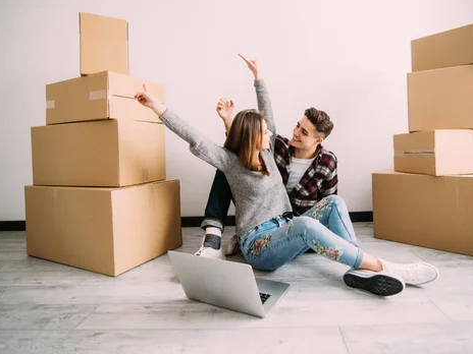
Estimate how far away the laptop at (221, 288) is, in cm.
86.9
